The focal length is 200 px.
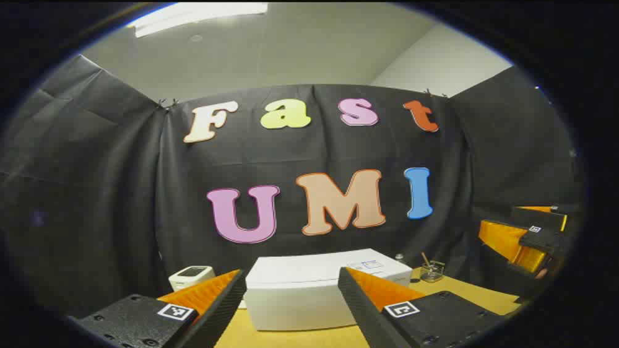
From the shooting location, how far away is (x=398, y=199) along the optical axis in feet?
2.121

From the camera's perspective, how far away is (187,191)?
0.600 meters

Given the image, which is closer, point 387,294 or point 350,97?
point 387,294

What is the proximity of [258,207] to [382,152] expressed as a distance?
482 mm

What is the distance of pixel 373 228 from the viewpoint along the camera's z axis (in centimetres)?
62.2

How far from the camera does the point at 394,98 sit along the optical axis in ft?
2.422

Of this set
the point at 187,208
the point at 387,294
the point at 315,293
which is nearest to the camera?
the point at 387,294

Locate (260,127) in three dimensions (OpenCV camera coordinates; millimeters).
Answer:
(-167, -191, 667)

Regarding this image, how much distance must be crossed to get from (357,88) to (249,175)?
576 mm

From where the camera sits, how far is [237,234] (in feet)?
1.918

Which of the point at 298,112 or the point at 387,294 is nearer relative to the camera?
the point at 387,294

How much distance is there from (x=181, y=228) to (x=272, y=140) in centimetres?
48.4

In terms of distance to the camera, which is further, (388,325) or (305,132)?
(305,132)

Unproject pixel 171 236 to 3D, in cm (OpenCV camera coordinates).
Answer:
(-50.0, 24.5, 55.8)

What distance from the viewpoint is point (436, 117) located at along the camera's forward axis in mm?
729

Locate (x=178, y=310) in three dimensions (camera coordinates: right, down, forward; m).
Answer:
(-0.052, 0.061, 0.048)

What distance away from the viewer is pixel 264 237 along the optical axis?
59.1cm

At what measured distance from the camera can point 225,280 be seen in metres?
0.100

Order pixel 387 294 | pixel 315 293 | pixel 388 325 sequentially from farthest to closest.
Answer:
pixel 315 293
pixel 387 294
pixel 388 325

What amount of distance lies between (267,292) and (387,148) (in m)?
0.632

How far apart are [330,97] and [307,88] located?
0.328 ft

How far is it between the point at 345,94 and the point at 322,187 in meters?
0.427

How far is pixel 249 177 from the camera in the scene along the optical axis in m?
0.627
